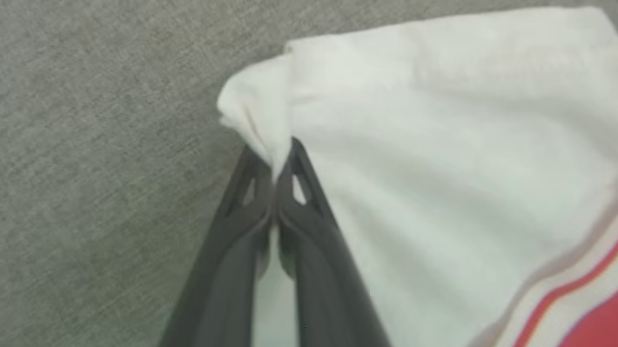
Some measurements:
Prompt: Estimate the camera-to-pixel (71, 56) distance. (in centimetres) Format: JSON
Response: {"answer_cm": 11.1}

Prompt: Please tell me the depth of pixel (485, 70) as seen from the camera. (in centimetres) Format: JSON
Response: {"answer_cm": 12.2}

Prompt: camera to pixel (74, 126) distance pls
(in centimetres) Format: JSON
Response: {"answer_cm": 11.3}

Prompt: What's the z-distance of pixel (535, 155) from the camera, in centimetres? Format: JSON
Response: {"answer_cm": 12.6}

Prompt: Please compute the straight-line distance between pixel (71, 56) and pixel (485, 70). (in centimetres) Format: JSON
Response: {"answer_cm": 11.8}

